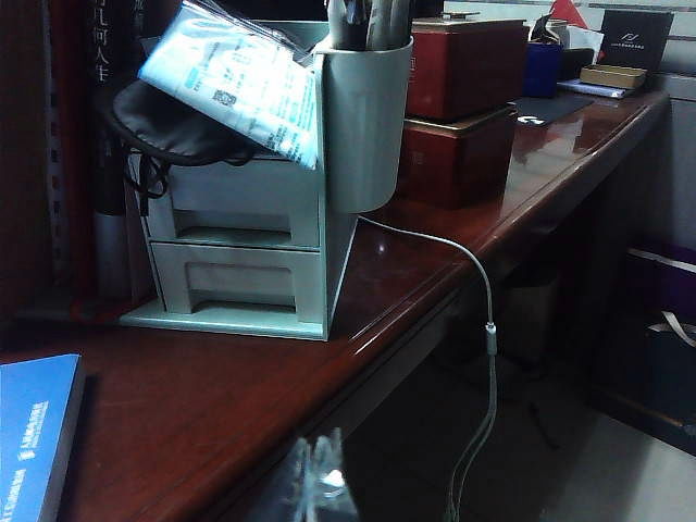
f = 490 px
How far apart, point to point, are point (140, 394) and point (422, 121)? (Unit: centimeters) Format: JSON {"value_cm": 38.5}
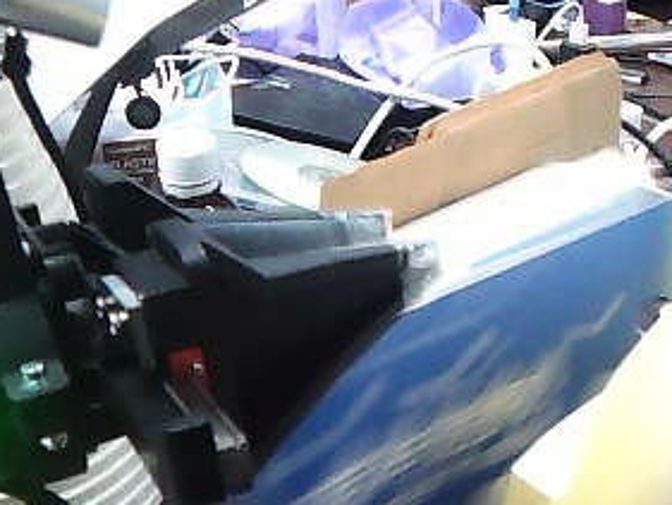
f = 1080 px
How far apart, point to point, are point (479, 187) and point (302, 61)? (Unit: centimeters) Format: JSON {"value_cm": 63.2}
